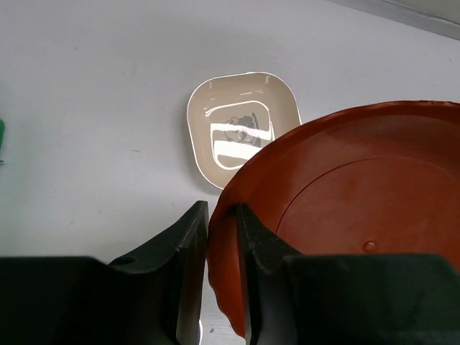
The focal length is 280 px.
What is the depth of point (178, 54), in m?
0.371
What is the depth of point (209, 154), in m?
0.373
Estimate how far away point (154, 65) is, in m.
0.365
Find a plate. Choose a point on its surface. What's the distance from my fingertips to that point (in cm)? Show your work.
Where the fingertips would meet: pixel (220, 207), depth: about 14.9 cm
Plate: pixel (238, 113), depth: about 38.2 cm
Ahead = object depth - fingertip depth = 38.2 - 14.9 = 23.3 cm
Right of the fingertips: about 1.5 cm
Down from the fingertips: about -10.2 cm
Total distance = sqrt(ahead^2 + right^2 + down^2) = sqrt(23.3^2 + 1.5^2 + (-10.2)^2) = 25.5 cm
